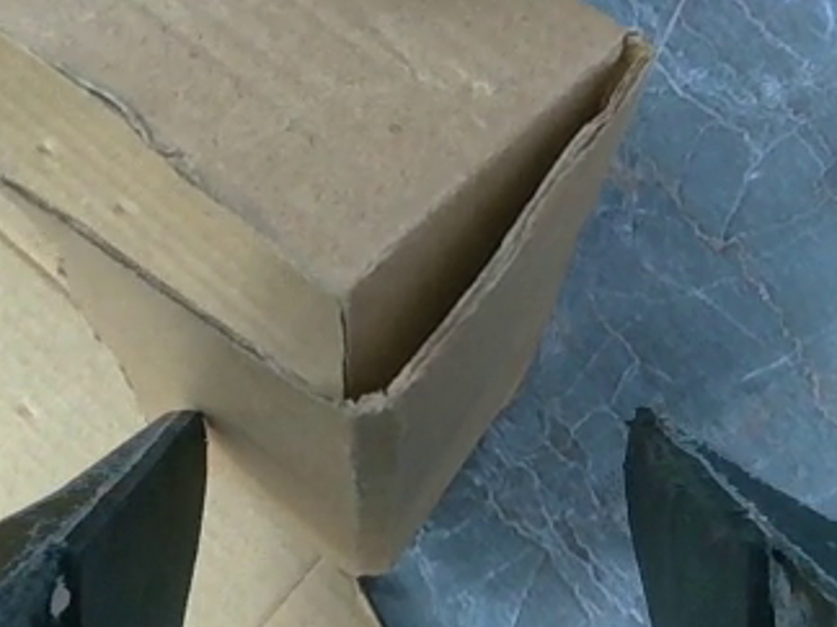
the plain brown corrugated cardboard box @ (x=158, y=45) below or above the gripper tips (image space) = above
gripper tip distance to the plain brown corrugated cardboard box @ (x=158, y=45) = 7.0 centimetres
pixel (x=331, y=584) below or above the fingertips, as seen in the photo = below
